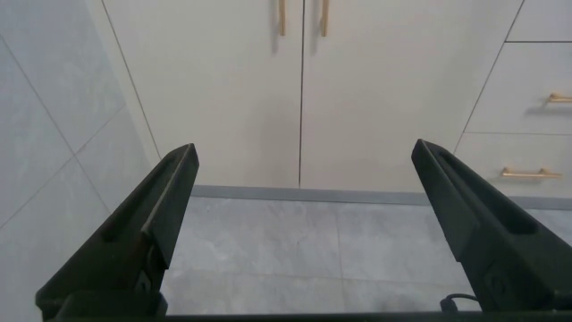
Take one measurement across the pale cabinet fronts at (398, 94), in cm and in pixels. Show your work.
Real span ~ 40.8 cm
Opposite edges: (303, 93), (477, 96)
Span in pixels = sqrt((477 - 303)**2 + (96 - 93)**2) = 174 px
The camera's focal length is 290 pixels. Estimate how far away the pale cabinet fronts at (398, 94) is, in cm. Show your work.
Distance = focal length * real span / span in pixels = 290 * 40.8 / 174 = 68.0 cm
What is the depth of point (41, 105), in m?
0.503
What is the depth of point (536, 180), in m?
0.823
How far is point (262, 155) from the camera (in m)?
0.832
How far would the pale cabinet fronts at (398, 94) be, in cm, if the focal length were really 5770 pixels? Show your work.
Distance = focal length * real span / span in pixels = 5770 * 40.8 / 174 = 1353.0 cm
